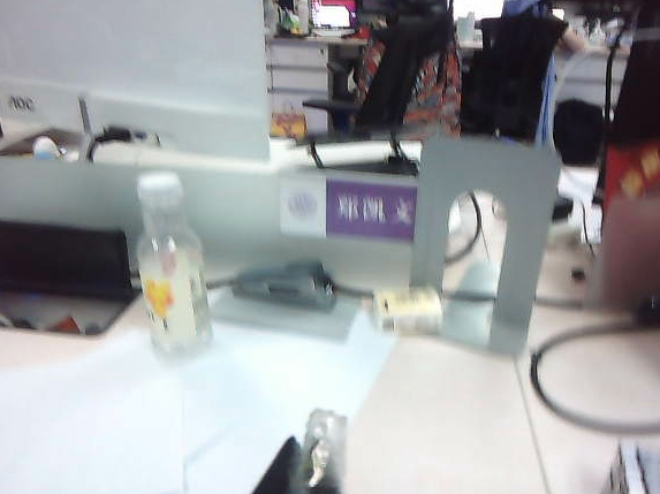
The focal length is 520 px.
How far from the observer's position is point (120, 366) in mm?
571

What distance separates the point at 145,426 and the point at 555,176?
47.2 cm

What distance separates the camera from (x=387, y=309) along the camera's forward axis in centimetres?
62.1

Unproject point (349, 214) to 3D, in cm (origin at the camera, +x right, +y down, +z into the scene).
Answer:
(2.5, -4.1, 65.5)

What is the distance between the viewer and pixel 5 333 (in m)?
0.628

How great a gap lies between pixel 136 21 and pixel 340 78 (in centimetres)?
396.9

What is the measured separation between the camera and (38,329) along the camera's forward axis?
63.1 centimetres

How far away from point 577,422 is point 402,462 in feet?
0.588

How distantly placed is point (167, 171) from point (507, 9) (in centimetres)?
325.0

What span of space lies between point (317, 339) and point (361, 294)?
0.108 meters

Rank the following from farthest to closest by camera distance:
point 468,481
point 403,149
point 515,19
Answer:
point 515,19
point 403,149
point 468,481

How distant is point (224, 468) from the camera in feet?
1.477

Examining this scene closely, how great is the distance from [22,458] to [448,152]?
19.77 inches

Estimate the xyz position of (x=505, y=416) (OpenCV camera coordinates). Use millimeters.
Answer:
(169, 164, 503)

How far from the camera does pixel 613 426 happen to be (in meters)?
0.490

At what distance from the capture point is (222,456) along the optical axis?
462mm

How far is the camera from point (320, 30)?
465.3 centimetres

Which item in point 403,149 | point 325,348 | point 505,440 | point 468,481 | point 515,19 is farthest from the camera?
point 515,19

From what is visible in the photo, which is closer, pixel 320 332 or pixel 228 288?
pixel 320 332

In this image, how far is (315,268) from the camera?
2.153 feet

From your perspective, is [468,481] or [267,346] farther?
[267,346]

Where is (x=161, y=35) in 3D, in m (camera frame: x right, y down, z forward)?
(-0.240, -0.303, 0.759)

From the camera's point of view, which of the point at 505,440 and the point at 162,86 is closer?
the point at 505,440
